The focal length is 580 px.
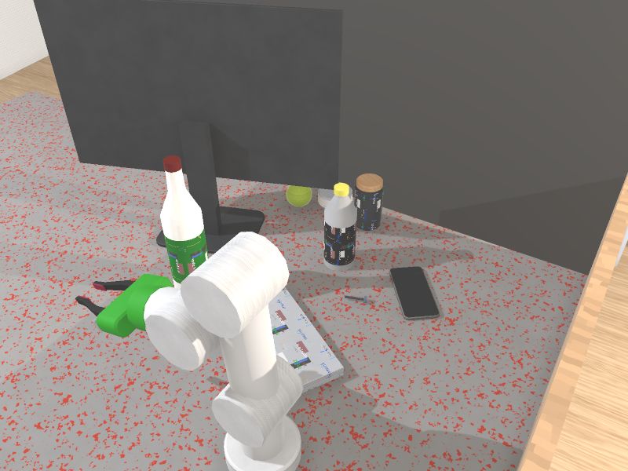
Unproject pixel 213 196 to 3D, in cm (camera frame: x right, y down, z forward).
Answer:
(-21.8, -8.4, 125.0)

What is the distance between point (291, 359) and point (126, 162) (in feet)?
1.95

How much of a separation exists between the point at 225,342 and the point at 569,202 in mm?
1048

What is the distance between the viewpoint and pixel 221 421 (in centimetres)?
80.0

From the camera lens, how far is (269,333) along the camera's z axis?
72.5 cm

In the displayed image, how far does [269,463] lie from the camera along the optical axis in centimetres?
84.3

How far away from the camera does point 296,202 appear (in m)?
1.39

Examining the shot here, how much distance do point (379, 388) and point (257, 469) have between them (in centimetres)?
25.8

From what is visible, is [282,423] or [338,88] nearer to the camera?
[282,423]

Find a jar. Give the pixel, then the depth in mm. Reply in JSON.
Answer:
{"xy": [369, 201], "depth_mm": 1287}

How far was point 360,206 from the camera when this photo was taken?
130.3cm

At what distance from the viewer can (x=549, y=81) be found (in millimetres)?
1297

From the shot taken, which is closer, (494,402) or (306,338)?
(494,402)

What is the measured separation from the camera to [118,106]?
119.1cm

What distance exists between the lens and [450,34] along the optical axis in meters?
1.36

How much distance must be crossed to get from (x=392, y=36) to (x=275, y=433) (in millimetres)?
1026

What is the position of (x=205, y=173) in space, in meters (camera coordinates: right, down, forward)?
(-0.229, -0.131, 1.217)

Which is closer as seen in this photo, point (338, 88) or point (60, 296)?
point (338, 88)
